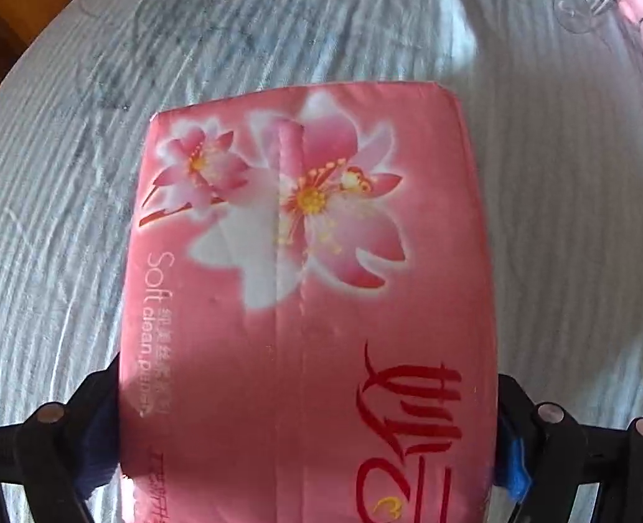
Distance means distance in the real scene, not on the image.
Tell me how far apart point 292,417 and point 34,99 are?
0.731ft

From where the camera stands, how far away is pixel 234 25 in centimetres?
16.1

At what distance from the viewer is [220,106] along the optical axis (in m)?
0.087

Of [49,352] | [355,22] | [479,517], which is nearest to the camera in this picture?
[479,517]

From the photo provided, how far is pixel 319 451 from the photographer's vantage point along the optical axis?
6.6 centimetres

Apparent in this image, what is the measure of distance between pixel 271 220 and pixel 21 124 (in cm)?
19.1

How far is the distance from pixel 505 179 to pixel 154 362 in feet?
0.432

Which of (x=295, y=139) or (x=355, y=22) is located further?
(x=355, y=22)

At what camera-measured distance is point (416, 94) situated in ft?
0.275

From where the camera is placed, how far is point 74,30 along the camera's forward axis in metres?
0.174

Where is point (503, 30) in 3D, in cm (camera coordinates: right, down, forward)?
(9.5, -11.4, 15.2)

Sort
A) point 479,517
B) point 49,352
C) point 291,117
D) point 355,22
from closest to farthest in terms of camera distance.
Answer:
point 479,517 < point 291,117 < point 49,352 < point 355,22

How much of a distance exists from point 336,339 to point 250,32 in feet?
0.514

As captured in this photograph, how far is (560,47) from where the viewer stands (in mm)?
149

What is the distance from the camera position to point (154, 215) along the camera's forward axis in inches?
3.22

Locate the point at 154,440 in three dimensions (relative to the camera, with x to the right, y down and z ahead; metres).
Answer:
(-0.035, 0.039, 0.069)

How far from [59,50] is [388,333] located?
9.77 inches

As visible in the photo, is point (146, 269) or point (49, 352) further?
point (49, 352)

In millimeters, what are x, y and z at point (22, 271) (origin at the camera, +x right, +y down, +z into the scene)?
(-135, 7, 135)

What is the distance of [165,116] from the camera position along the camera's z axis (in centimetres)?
9.0

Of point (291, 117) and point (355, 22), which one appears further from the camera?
point (355, 22)

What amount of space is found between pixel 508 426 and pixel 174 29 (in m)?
0.218

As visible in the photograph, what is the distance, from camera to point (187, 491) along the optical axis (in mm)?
66
